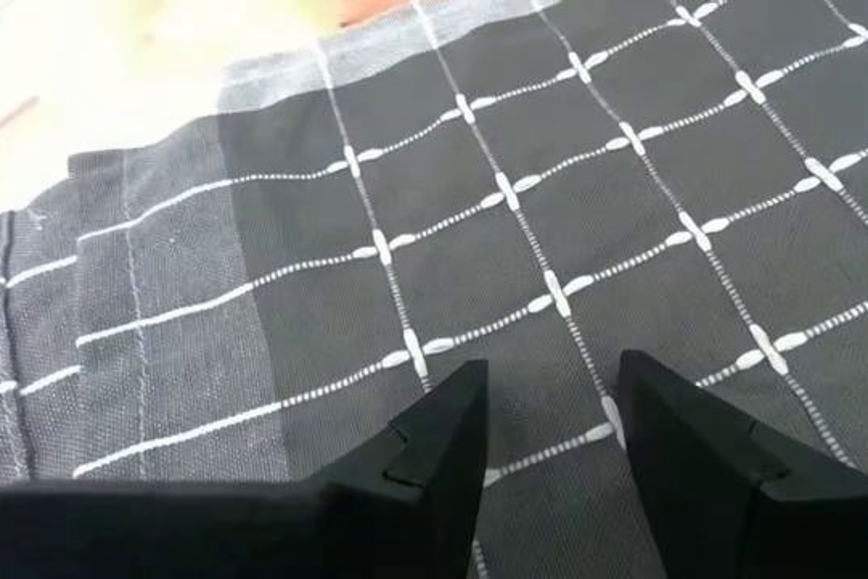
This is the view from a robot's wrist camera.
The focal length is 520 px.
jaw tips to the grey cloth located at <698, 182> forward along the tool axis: 4.0 centimeters
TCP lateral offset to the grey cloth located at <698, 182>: Right 3.9 centimeters
